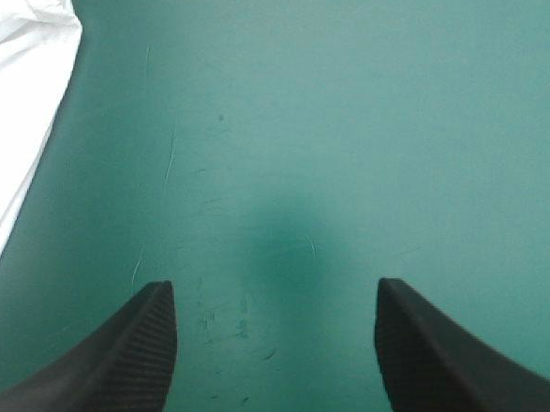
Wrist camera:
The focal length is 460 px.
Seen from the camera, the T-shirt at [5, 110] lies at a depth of 11.8 inches.
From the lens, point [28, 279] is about 11.7 inches away.
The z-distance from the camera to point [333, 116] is 11.8 inches.
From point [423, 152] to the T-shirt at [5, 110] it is 10.8 inches.
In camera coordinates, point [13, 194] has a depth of 11.8 inches.
